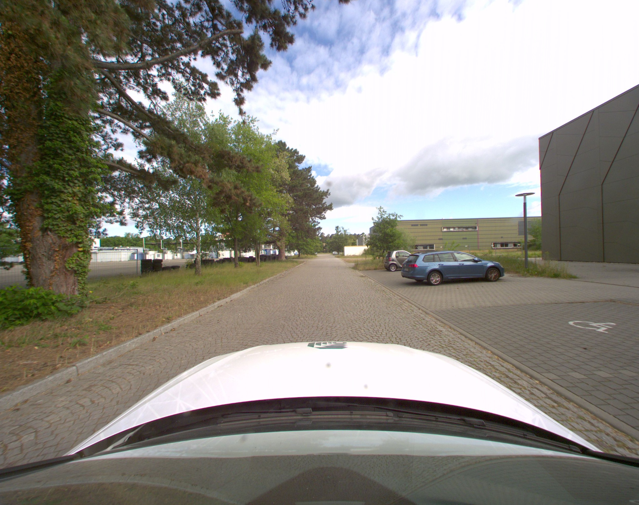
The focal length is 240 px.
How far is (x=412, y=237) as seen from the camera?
192 ft

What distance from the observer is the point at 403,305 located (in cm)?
704

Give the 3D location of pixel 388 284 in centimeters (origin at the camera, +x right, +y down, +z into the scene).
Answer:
(311, 160, 1157)

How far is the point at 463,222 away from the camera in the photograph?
7274 cm

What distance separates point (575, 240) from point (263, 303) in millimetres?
21916

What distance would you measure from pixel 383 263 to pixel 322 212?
18546 mm

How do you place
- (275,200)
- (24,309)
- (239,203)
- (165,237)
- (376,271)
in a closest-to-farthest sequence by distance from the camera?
(24,309) < (239,203) < (165,237) < (275,200) < (376,271)

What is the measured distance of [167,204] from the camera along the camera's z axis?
611 inches

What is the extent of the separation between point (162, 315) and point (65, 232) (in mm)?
2578

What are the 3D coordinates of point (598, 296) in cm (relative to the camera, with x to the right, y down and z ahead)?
(779, 127, 679)

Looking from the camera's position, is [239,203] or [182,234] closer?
[239,203]

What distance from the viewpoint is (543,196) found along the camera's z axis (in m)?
19.3

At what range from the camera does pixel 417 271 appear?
10.2 meters

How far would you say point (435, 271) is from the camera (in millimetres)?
10607

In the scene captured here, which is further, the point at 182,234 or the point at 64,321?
the point at 182,234

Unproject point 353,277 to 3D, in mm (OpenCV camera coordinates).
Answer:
(1770, 1592, 14494)

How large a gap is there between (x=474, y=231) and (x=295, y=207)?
6797 cm

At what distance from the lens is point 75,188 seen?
510 centimetres

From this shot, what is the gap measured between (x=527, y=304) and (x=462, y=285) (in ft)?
11.6

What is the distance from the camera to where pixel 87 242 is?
5375 mm

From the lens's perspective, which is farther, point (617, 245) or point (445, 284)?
point (617, 245)

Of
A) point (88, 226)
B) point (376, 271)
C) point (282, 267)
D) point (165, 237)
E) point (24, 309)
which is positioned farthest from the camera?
point (282, 267)

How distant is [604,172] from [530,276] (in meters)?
10.6
